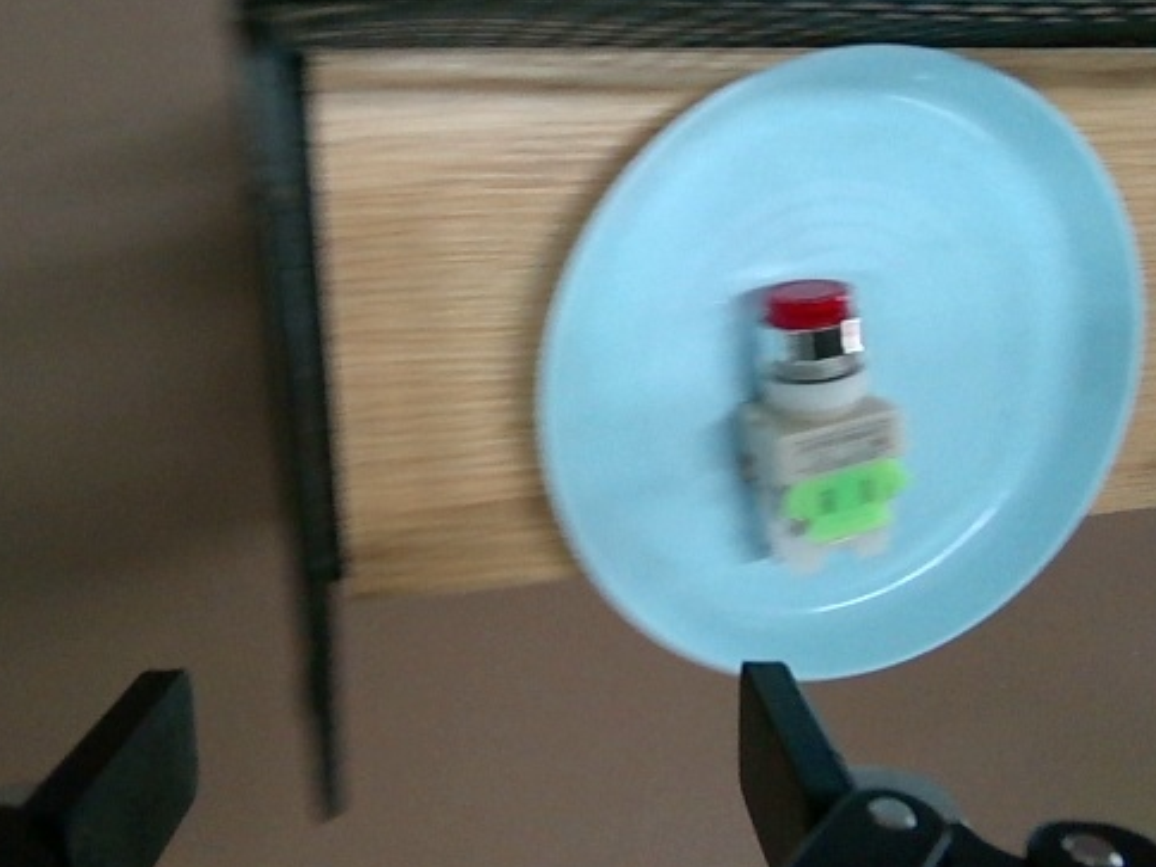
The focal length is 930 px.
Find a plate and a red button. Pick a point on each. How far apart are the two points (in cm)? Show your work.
Plate: at (908, 173), depth ~ 27.1 cm
Red button: at (806, 304), depth ~ 26.5 cm
Difference across the image ~ 5.1 cm
Depth difference = 27.1 - 26.5 = 0.6 cm
Total distance = sqrt(difference across the image**2 + depth difference**2) = sqrt(5.1**2 + 0.6**2) = 5.1 cm
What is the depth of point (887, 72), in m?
0.256
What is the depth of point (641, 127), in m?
0.260
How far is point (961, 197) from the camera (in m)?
0.276
